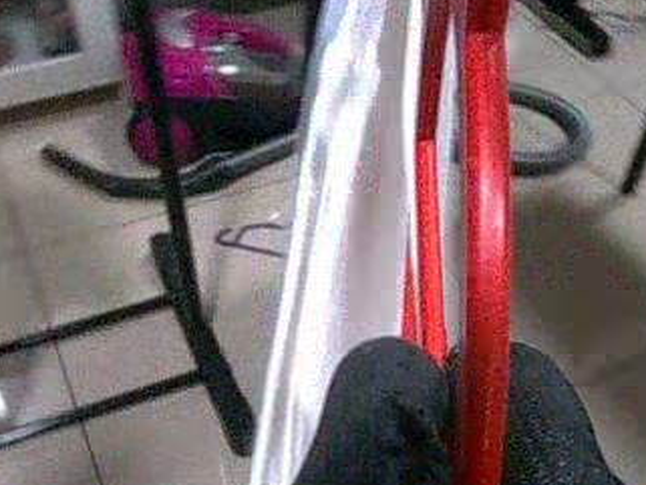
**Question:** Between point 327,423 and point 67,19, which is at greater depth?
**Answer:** Point 67,19 is more distant.

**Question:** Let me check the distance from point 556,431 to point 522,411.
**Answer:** They're about 0.3 cm apart.

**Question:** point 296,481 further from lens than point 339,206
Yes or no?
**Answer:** No.

